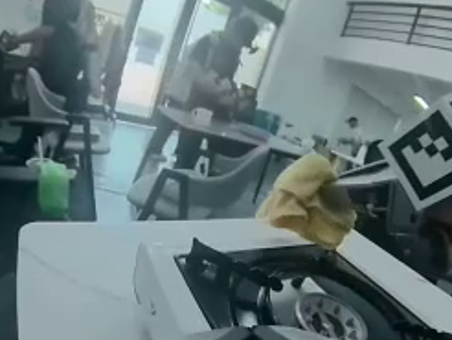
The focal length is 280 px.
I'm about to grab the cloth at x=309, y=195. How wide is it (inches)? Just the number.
4.5
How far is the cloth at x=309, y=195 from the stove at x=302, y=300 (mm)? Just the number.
128
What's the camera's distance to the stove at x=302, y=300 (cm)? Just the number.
24.6
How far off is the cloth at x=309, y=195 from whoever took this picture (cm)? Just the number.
32.9
